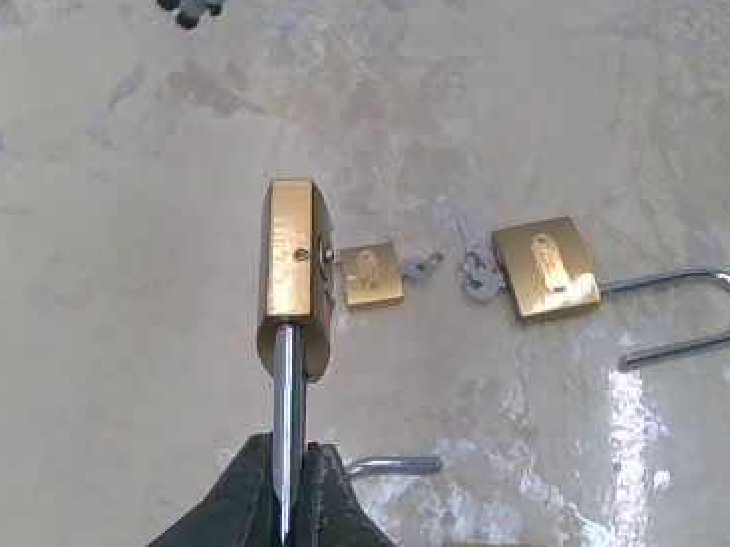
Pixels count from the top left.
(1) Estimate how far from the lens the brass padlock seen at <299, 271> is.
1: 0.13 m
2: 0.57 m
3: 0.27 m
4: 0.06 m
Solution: 1
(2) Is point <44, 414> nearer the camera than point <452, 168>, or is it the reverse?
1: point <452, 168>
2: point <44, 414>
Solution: 2
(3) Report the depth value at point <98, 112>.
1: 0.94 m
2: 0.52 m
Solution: 2
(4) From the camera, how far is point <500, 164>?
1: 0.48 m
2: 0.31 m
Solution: 1
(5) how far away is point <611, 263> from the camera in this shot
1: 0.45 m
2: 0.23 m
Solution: 1
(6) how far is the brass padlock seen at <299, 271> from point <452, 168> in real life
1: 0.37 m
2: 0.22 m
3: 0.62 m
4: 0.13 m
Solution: 1
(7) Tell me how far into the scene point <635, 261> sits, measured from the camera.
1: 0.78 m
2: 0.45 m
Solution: 2
